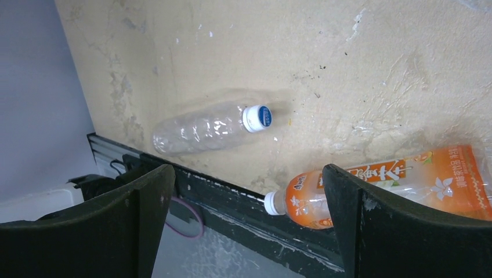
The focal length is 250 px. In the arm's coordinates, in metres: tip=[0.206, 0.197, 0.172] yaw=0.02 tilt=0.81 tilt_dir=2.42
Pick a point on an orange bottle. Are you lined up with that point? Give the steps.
Orange bottle: at (441, 178)
Spot straight below the gripper: (341, 111)
Gap right in the picture ≈ 0.096 m
Gap up in the picture ≈ -0.023 m
Picture right, in the arm's axes = (cos(yaw), sin(yaw)) = (cos(0.02), sin(0.02)) = (1.000, 0.020)
Picture up, in the arm's axes = (-sin(yaw), cos(yaw)) = (-0.020, 1.000)
Move = gap right × picture right + gap up × picture up = 0.096 × (1.000, 0.020) + (-0.023) × (-0.020, 1.000) = (0.096, -0.021) m
Goal = tip + move = (0.206, 0.197) + (0.096, -0.021) = (0.302, 0.176) m
Distance to move = √(0.096² + (-0.021)²) = 0.098 m
Lined up (within 0.02 m)? 0.098 ≥ 0.02, so no
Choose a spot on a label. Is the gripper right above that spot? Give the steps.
Label: at (263, 112)
Spot straight below the gripper: (341, 111)
Gap right in the picture ≈ -0.078 m
Gap up in the picture ≈ -0.007 m
Picture right, in the arm's axes = (cos(yaw), sin(yaw)) = (cos(0.02), sin(0.02)) = (1.000, 0.020)
Picture up, in the arm's axes = (-sin(yaw), cos(yaw)) = (-0.020, 1.000)
Move = gap right × picture right + gap up × picture up = -0.078 × (1.000, 0.020) + (-0.007) × (-0.020, 1.000) = (-0.078, -0.009) m
Goal = tip + move = (0.206, 0.197) + (-0.078, -0.009) = (0.128, 0.188) m
Distance to move = √((-0.078)² + (-0.009)²) = 0.079 m
Lined up (within 0.02 m)? 0.079 ≥ 0.02, so no
